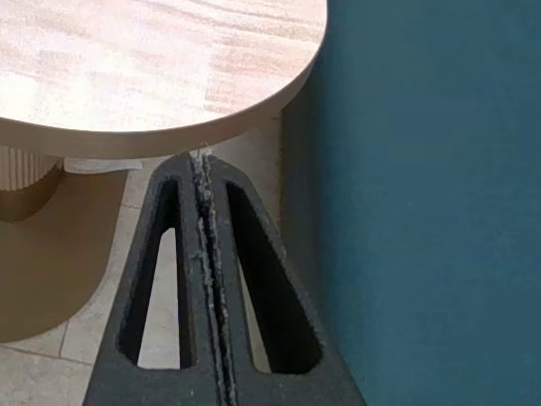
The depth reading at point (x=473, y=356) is 0.649 m.
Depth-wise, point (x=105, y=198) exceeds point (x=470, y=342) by 0.500 m.
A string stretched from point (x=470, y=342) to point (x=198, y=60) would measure 0.447 m.
